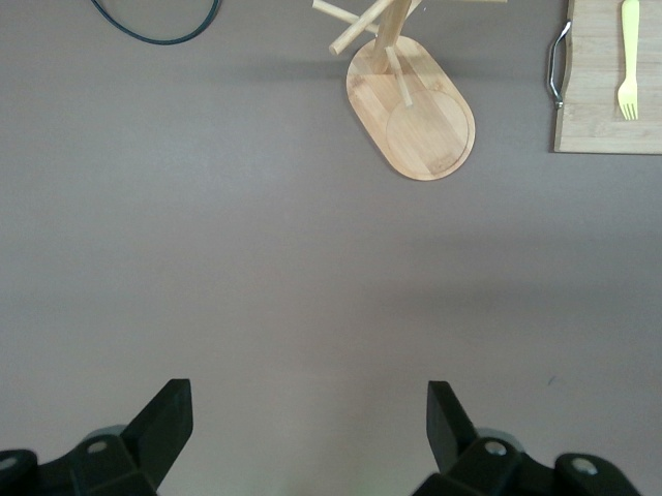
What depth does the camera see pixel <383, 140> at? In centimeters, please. about 58.2 centimeters
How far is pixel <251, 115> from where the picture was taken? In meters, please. about 0.589 meters
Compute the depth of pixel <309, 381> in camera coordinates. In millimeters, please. about 647 millimeters
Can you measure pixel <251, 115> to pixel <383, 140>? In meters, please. about 0.196 meters
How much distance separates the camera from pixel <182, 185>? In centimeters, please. about 60.5 centimeters
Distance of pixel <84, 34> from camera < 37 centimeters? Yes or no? no
